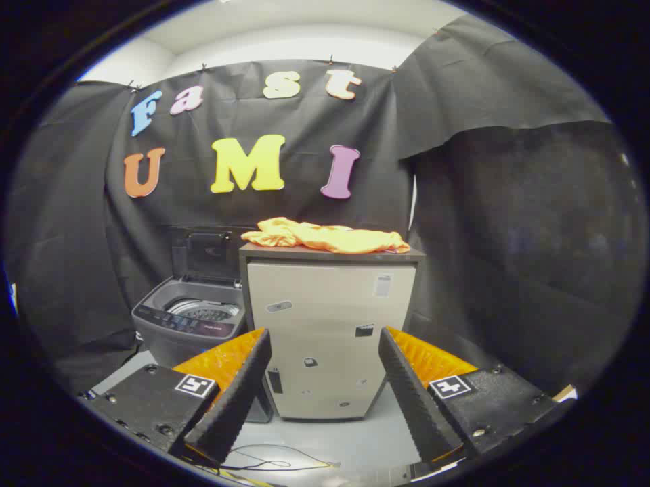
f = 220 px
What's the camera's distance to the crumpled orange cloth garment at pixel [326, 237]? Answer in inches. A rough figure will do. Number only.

19

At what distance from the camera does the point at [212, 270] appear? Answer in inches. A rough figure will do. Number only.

28

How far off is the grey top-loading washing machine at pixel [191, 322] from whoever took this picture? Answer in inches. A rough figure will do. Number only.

20

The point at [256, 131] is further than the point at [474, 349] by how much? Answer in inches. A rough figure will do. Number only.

11

